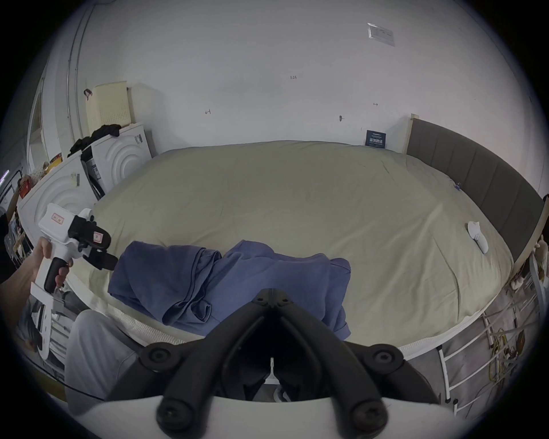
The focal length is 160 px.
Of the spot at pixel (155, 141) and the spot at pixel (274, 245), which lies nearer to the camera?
the spot at pixel (274, 245)
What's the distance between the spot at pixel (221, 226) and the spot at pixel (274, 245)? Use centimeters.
13.5 centimetres
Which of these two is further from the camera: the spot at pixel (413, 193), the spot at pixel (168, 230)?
the spot at pixel (413, 193)
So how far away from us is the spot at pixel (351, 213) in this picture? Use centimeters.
38.3 centimetres
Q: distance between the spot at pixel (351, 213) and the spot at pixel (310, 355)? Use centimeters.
38.8 centimetres
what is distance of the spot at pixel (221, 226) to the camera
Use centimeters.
36.1 centimetres
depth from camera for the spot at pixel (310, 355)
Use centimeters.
4.7 centimetres
